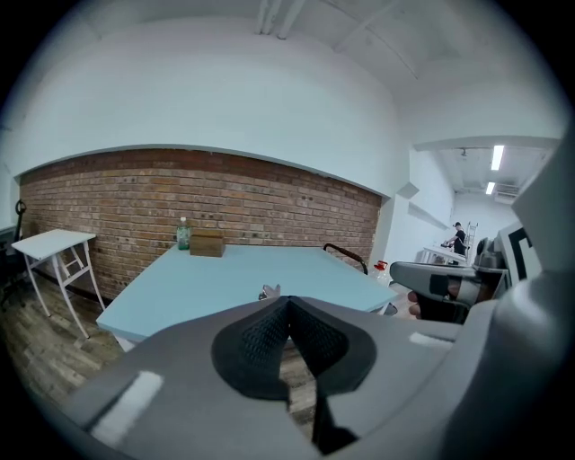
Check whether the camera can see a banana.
No.
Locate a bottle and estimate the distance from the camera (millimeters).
(x=182, y=234), 693 mm
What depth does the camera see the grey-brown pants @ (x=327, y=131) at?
I can't tell, because I don't see any grey-brown pants.
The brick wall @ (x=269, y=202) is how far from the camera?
1025 mm.
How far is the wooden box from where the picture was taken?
691 mm.
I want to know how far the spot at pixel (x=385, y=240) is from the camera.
1431 mm.
